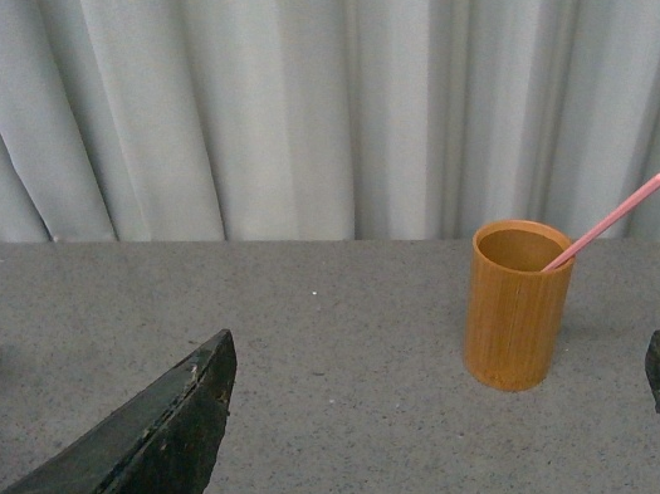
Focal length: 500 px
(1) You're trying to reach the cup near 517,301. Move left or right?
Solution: right
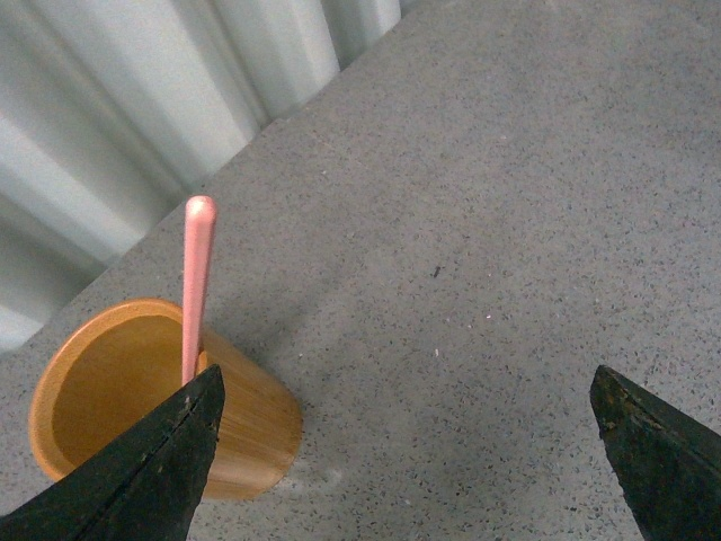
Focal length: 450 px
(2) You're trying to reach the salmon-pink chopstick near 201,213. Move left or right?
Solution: left
